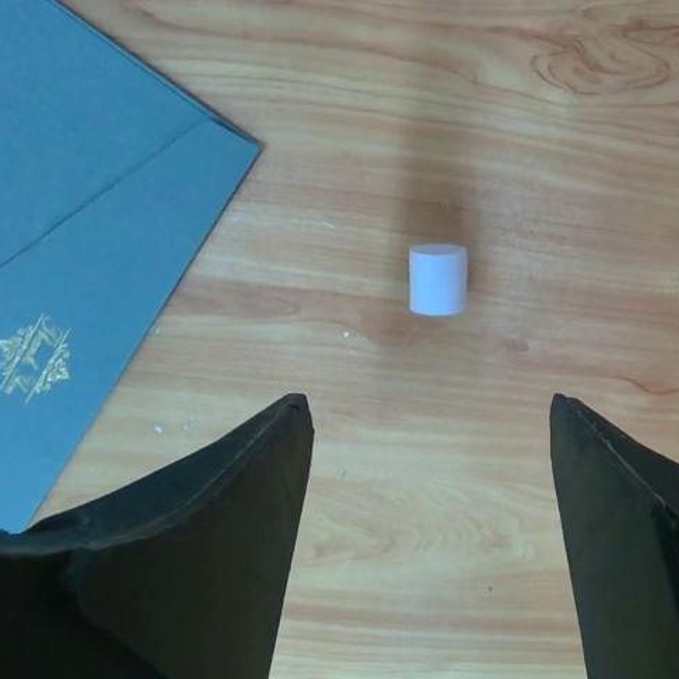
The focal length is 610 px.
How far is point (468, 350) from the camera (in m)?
0.230
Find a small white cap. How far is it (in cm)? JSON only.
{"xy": [439, 258], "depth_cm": 19.9}
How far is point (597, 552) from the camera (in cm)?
10.6
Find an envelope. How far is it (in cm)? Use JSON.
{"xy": [38, 170], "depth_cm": 19.7}
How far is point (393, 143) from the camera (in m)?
0.203
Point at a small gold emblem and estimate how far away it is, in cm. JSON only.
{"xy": [34, 367], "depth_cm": 21.9}
